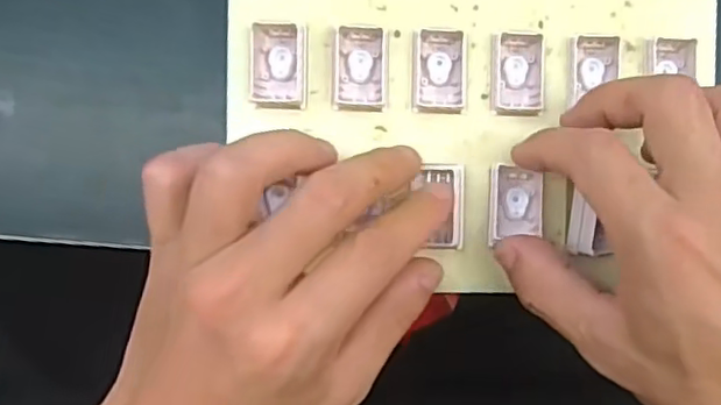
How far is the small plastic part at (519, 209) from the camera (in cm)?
28.2
